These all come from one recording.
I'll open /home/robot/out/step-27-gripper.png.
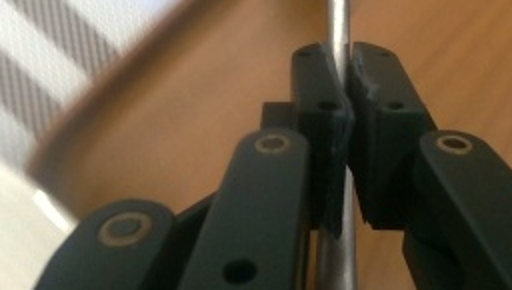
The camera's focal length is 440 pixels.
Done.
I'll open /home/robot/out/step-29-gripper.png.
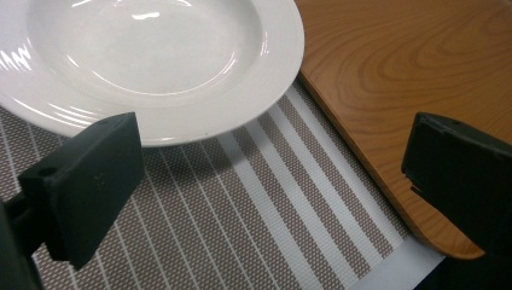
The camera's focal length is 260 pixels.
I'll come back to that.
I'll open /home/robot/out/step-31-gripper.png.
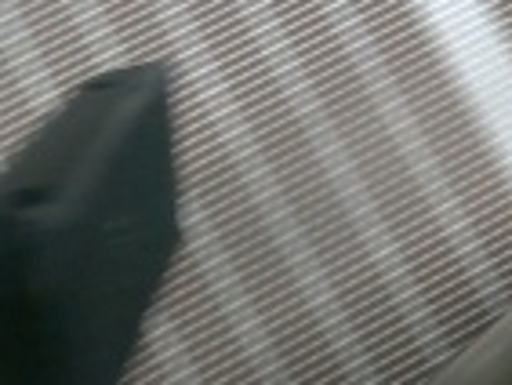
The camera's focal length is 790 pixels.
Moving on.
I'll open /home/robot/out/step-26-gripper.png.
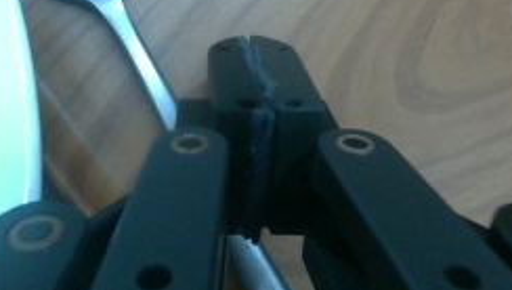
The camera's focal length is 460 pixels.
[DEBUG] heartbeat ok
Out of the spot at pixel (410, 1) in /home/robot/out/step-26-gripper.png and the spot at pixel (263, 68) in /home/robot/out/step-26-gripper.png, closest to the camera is the spot at pixel (263, 68) in /home/robot/out/step-26-gripper.png.
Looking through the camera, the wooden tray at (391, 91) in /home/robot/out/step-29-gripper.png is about 23 cm away.
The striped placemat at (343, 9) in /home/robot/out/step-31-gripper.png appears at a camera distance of 13 cm.
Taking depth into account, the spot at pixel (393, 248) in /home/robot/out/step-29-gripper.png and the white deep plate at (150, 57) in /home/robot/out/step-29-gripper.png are 22 cm apart.
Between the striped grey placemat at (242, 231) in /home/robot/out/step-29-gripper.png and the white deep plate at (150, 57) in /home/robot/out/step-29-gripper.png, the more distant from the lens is the white deep plate.
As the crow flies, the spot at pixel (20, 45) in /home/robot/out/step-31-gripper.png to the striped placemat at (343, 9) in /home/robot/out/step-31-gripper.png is 5 cm.
